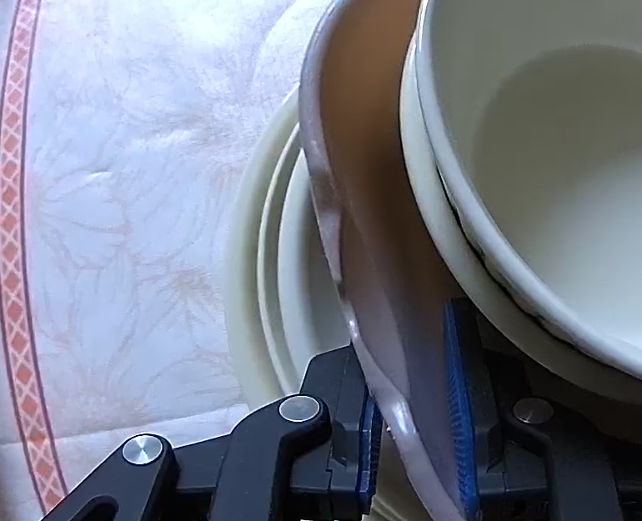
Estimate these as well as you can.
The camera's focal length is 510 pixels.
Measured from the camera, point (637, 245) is 110 millimetres away.
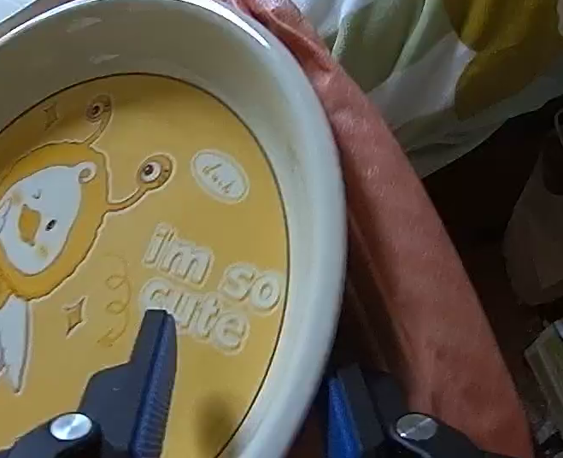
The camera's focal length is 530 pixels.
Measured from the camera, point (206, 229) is 149 millimetres away.
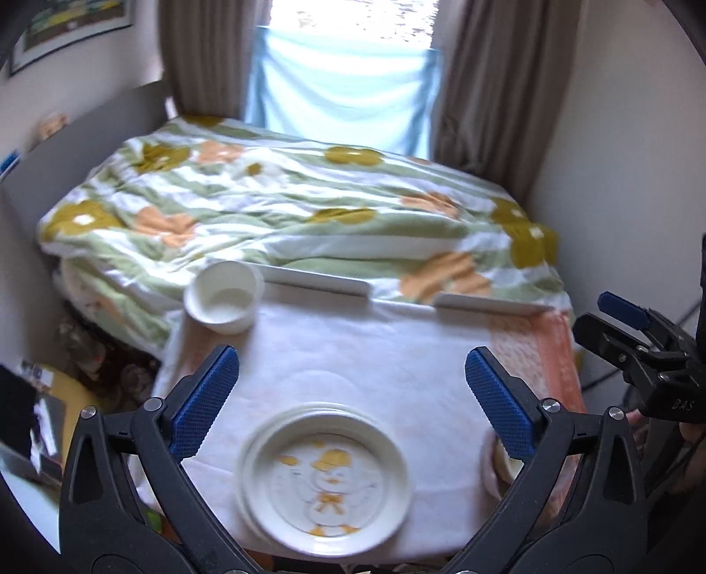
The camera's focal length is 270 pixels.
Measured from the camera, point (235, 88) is 1137 millimetres away.
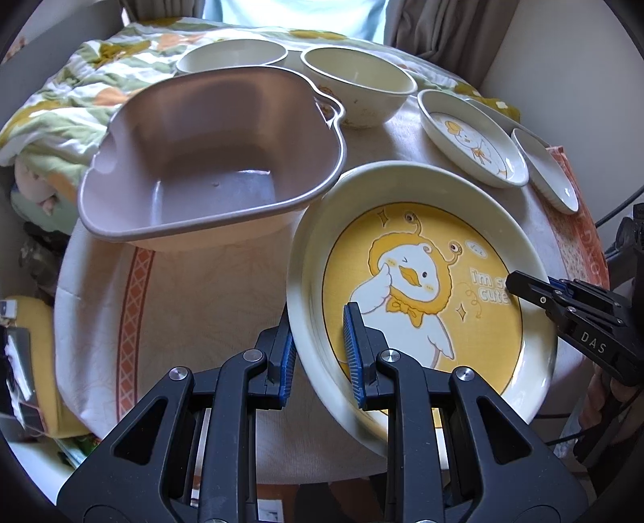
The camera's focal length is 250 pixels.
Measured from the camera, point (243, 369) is 72 millimetres away.
